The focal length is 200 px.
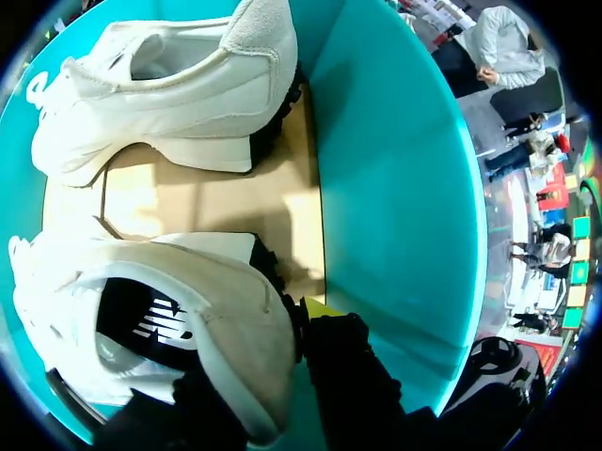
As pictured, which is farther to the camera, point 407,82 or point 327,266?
point 327,266

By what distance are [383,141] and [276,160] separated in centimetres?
9.9

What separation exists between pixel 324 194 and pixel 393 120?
9.2cm

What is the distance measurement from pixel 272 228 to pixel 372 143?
0.326 feet

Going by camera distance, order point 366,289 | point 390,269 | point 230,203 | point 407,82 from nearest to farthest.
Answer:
point 407,82
point 390,269
point 366,289
point 230,203

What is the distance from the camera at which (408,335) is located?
0.070m

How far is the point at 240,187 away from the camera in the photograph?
0.156 meters

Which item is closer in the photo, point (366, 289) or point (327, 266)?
point (366, 289)

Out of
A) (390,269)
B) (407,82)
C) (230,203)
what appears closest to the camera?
(407,82)

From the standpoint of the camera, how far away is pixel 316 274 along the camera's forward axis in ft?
0.544

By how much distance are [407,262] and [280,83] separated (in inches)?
4.23

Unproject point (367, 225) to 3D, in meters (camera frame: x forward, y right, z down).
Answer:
(0.108, 0.041, 0.000)

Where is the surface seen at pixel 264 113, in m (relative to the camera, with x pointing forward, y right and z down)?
(0.102, -0.017, -0.065)

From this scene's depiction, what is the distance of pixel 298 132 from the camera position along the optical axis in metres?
0.171

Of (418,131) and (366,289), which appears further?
(366,289)

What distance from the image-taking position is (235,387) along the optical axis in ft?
0.144

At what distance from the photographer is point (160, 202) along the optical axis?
13.9 centimetres

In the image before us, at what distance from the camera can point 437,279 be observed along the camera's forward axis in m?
0.059

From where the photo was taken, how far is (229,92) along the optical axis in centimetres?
7.7

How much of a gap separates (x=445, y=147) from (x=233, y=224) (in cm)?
14.6

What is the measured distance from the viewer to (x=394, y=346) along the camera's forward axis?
0.078 m

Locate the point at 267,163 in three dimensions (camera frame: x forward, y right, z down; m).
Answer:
(0.163, -0.023, -0.052)

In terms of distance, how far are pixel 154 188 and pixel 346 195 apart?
0.155 metres
